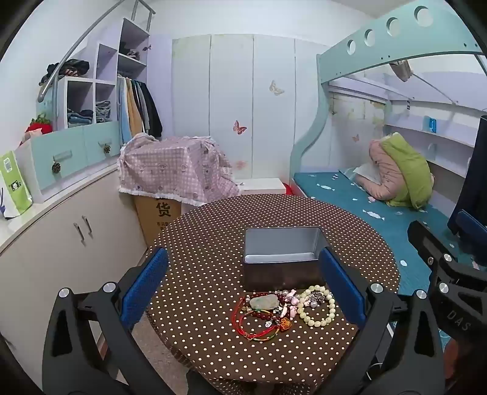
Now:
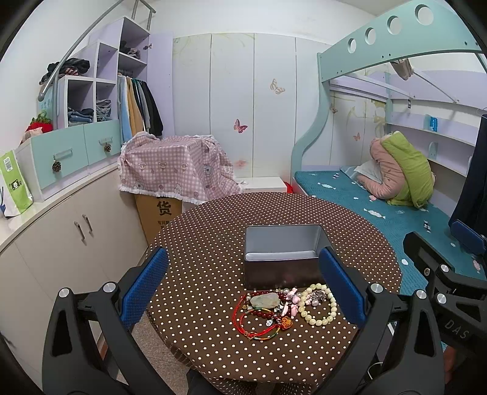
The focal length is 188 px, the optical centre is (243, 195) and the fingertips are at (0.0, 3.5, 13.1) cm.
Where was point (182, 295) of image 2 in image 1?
[182, 297]
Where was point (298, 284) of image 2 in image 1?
[297, 285]
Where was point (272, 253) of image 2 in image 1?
[272, 255]
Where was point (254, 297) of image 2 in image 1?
[253, 298]
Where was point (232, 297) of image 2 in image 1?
[232, 299]
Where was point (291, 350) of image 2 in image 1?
[290, 351]
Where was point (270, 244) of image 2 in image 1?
[269, 246]
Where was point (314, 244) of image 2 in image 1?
[313, 246]
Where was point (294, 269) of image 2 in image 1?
[294, 271]
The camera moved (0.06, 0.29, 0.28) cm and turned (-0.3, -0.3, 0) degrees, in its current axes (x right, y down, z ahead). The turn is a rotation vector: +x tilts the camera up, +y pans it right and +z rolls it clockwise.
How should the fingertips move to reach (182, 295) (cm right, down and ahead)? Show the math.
In image 1: (182, 297)
Lens distortion: too large to triangulate
Estimated depth: about 26.3 cm
Right of the camera: about -10.0 cm
Down from the camera: about 16.3 cm
From the fingertips = (right, down, depth) - fingertips = (-10.0, 16.3, 26.3) - (0.0, 3.5, 13.1) = (-10.0, 12.8, 13.2) cm
Would the fingertips close on that exact spot? no
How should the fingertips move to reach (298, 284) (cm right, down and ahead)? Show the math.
In image 1: (297, 285)
Lens distortion: too large to triangulate
Estimated depth: about 27.0 cm
Right of the camera: about 9.0 cm
Down from the camera: about 14.4 cm
From the fingertips = (right, down, depth) - fingertips = (9.0, 14.4, 27.0) - (0.0, 3.5, 13.1) = (9.0, 10.9, 13.9) cm
Would the fingertips close on that exact spot? no
